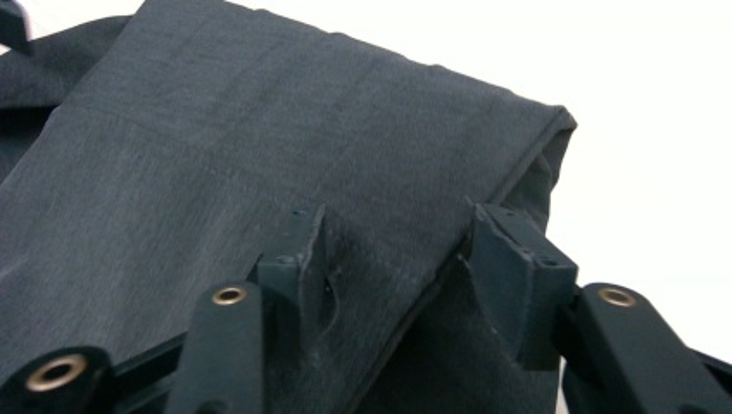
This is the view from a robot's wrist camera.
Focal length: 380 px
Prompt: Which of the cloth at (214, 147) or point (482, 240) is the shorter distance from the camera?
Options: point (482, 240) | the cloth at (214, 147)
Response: point (482, 240)

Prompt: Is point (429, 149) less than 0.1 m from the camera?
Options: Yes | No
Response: No

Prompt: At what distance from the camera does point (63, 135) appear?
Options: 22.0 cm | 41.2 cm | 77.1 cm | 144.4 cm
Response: 22.0 cm

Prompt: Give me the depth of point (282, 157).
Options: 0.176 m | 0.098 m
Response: 0.176 m

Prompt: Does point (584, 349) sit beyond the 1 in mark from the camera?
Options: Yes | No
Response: Yes

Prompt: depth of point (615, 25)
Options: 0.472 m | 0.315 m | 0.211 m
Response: 0.211 m

